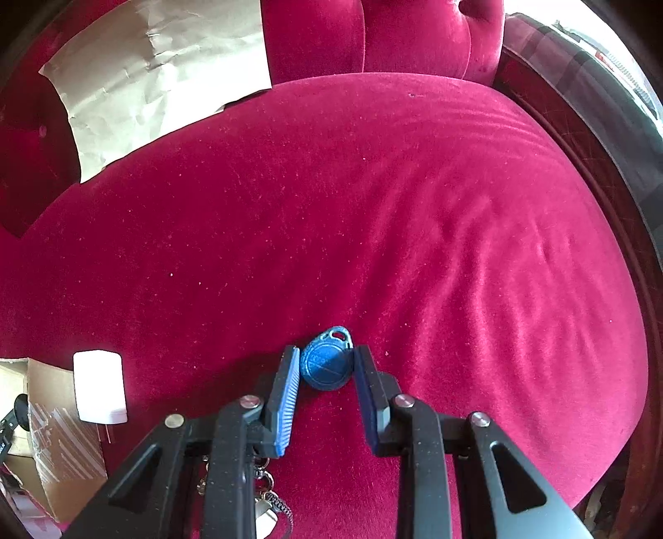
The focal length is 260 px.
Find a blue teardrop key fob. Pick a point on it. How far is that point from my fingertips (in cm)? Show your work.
Where the fingertips would meet: pixel (330, 356), depth ≈ 12.9 cm
Blue teardrop key fob: pixel (328, 367), depth ≈ 12.0 cm
Forward = object depth − fingertip depth = 12.0 − 12.9 = -0.9 cm
Right of the fingertips ≈ -0.1 cm
Down from the fingertips ≈ 0.3 cm
Straight-line distance = √(forward² + right² + down²) = √((-0.9)² + (-0.1)² + 0.3²) = 1.0 cm
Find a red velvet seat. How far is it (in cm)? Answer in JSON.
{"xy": [372, 208], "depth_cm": 16.6}
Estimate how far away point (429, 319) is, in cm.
14.3
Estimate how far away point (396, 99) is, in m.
0.219
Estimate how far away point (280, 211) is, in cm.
16.8
